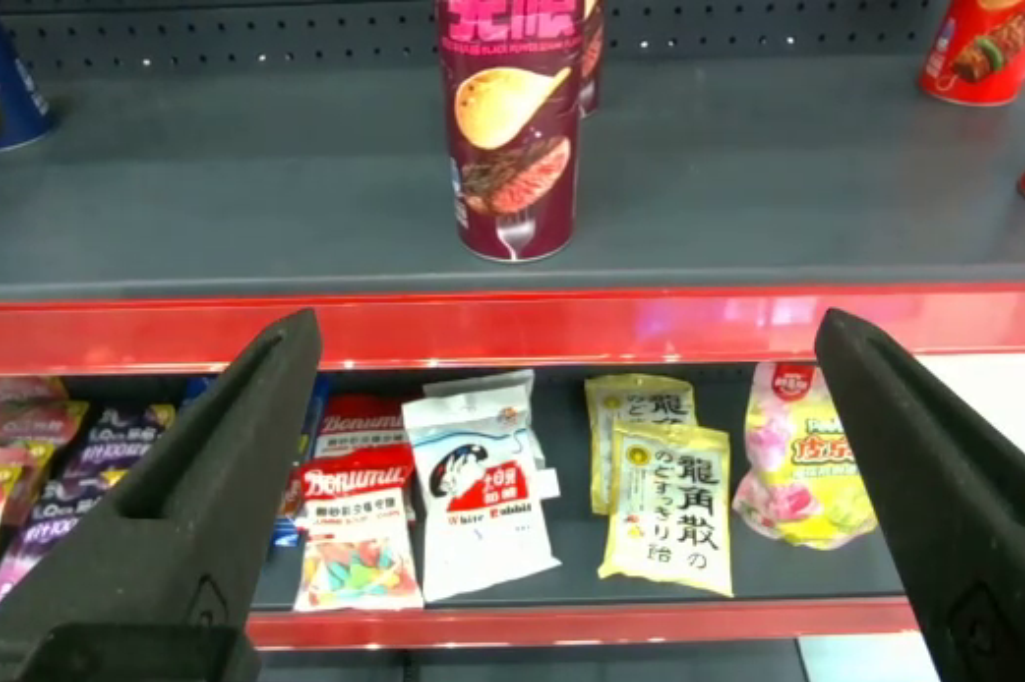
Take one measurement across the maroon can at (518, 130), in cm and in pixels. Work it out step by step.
Actual span ≈ 5.9 cm
Edge pixels: (449, 130), (577, 130)
Span in the image = 577 - 449 = 128 px
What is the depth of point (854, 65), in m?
0.523
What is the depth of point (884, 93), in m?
0.487
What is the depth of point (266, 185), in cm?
41.3
